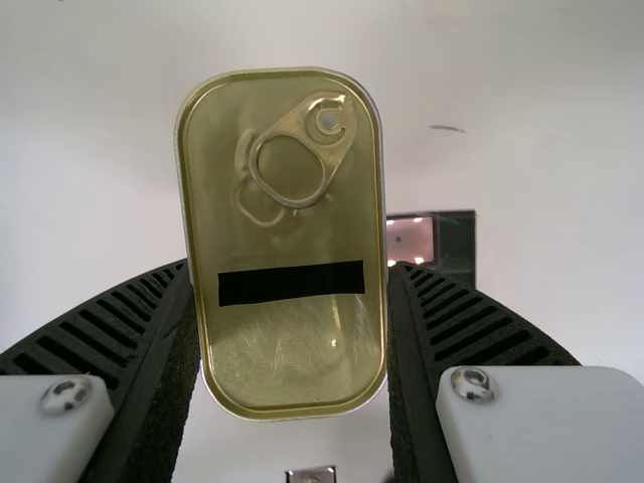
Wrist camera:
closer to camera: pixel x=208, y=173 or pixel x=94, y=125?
pixel x=208, y=173
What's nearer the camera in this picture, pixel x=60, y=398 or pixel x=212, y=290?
pixel x=60, y=398
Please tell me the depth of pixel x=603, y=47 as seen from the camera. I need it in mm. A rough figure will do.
265
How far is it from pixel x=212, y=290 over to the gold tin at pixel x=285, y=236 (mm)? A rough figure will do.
26
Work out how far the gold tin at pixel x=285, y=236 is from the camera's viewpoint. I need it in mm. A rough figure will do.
112
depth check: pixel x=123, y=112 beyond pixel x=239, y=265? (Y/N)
Y
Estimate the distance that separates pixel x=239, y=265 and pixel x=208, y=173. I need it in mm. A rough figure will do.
27
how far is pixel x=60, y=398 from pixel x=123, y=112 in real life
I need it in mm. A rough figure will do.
225
